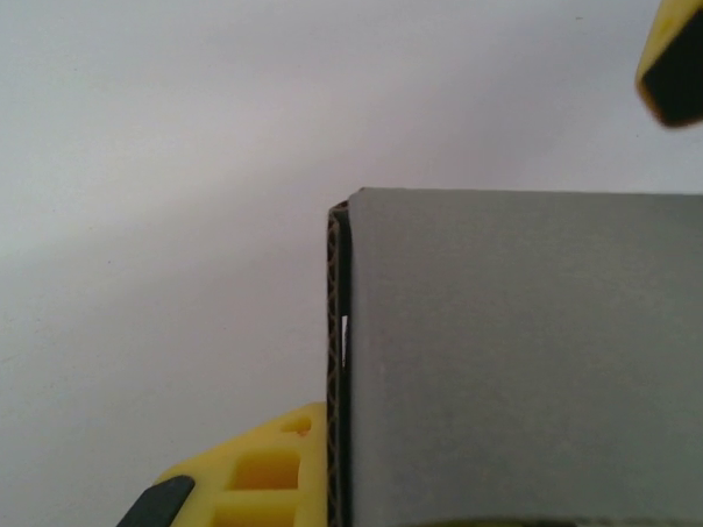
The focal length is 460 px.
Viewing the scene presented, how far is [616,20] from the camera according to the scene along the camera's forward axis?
0.324m

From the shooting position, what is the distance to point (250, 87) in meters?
0.245

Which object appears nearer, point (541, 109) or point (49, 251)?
point (49, 251)

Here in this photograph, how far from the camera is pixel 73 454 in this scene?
132 millimetres

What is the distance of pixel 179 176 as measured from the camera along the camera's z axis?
20.2cm

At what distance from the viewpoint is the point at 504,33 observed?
0.301m

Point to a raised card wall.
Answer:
(534, 364)

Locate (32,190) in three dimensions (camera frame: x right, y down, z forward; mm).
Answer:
(-137, -31, 192)

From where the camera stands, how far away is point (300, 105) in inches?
9.41

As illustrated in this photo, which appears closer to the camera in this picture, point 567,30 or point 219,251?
point 219,251

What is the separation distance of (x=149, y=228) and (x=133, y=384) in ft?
0.218

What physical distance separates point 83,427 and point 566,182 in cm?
22.0

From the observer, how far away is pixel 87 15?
0.922 ft

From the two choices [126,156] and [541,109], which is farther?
[541,109]

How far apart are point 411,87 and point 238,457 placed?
0.757 ft

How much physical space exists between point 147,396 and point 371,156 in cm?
14.1

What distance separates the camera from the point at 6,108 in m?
0.222

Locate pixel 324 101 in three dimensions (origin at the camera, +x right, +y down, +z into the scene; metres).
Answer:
(-0.015, -0.086, 0.242)
